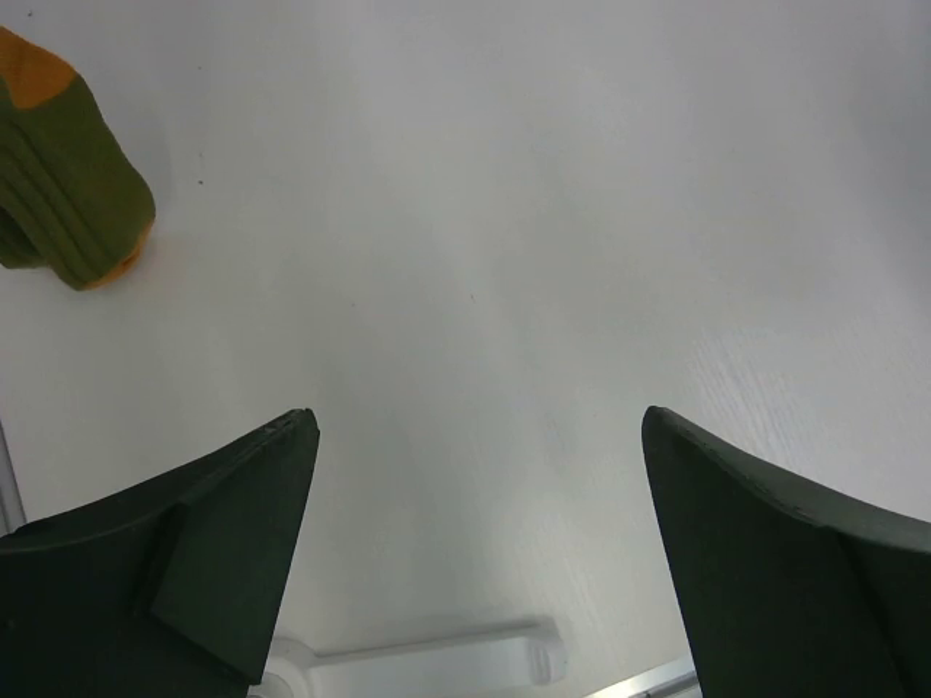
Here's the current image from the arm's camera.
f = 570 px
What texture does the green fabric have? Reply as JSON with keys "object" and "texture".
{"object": "green fabric", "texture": "ribbed lines"}
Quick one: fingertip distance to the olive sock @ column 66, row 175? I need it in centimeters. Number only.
29
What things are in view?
A green and orange folded fabric item, a clear or whitish plastic object, bits of metallic edging and two dark gripper fingers are seen over a pale surface.
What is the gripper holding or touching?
Nothing, as far as can be seen.
